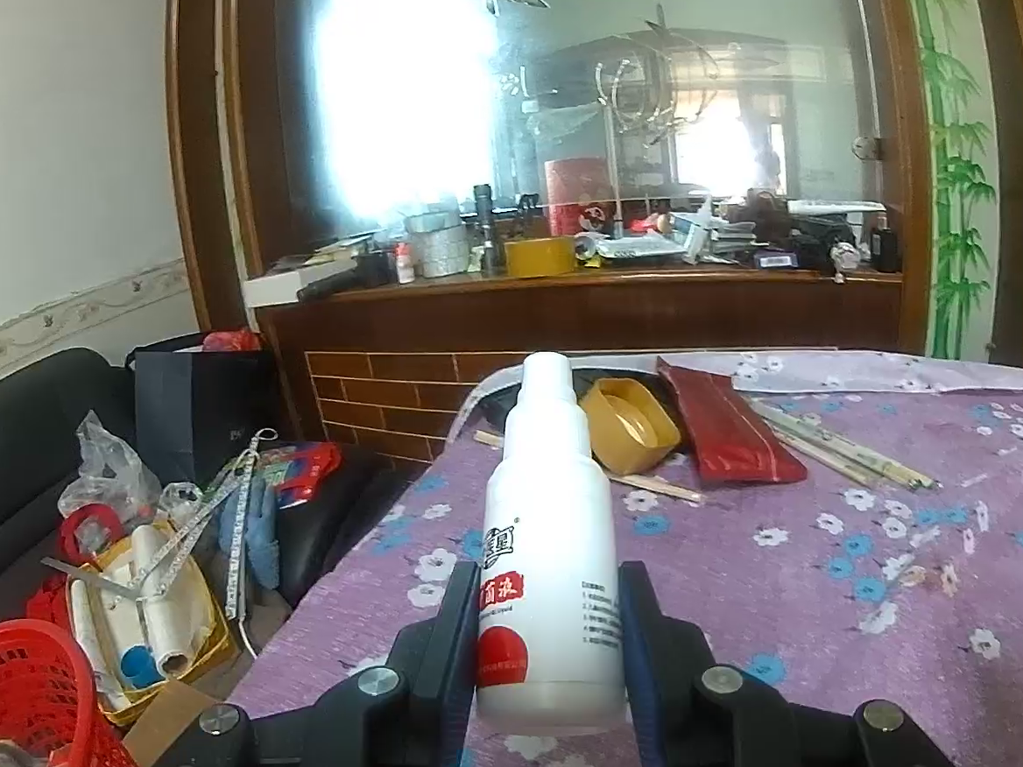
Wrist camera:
To fit around the white bottle located at (546, 629), the fingers should spread 1 inch.
Comparing the white bottle located at (546, 629) and the black bag located at (201, 404), the smaller distance from the camera belongs to the white bottle.
